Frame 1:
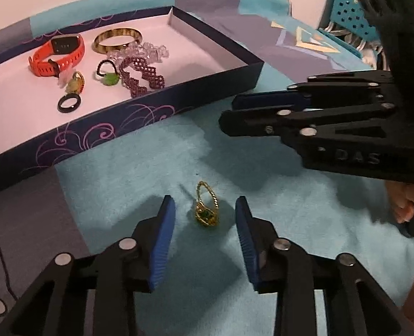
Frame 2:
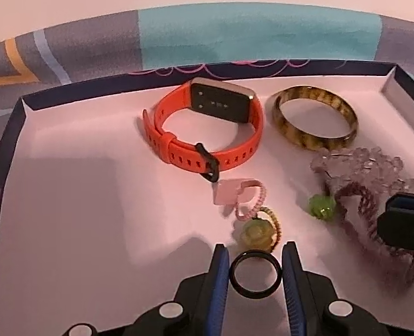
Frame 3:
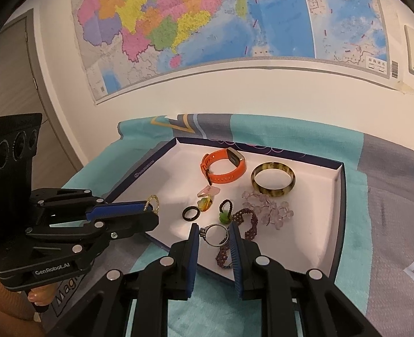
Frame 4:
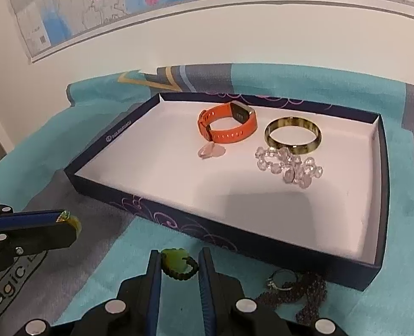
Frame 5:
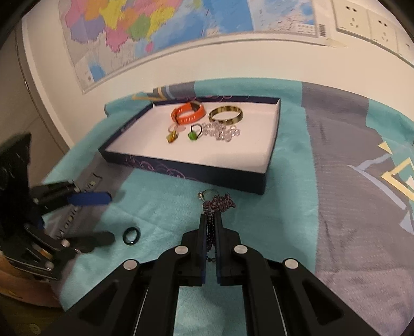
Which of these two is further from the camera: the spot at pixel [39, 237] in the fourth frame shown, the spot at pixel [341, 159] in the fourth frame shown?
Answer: the spot at pixel [341, 159] in the fourth frame shown
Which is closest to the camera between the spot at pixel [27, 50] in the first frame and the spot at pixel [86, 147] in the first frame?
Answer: the spot at pixel [86, 147] in the first frame
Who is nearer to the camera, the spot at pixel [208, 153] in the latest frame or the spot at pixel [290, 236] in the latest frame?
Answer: the spot at pixel [290, 236] in the latest frame
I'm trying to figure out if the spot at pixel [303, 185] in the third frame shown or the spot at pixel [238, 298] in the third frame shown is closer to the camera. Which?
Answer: the spot at pixel [238, 298] in the third frame shown
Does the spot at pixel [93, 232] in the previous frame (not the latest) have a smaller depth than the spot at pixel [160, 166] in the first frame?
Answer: no
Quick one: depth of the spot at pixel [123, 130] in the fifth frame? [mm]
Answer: around 316 millimeters
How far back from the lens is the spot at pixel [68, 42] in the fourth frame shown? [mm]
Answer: around 501 millimeters
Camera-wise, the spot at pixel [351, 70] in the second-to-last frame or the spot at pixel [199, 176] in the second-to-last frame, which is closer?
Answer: the spot at pixel [199, 176] in the second-to-last frame
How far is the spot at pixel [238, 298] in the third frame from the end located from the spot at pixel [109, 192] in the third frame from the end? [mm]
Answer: around 291 millimeters
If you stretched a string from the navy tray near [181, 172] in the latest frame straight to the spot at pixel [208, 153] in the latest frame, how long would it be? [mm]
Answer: around 53 millimeters
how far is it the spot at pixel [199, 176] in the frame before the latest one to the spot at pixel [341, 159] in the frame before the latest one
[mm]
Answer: around 143 millimeters
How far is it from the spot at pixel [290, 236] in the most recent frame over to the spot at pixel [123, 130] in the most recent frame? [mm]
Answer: around 350 millimeters
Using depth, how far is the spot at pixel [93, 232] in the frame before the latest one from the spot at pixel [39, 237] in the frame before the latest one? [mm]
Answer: around 91 millimeters
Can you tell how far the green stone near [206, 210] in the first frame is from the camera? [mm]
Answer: around 133 millimeters
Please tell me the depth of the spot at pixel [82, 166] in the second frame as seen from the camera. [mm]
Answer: around 172 millimeters
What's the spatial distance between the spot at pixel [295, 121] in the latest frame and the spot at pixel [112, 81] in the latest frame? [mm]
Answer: around 608 millimeters
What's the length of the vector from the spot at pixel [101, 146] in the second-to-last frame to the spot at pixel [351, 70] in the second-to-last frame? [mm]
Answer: around 344 millimeters
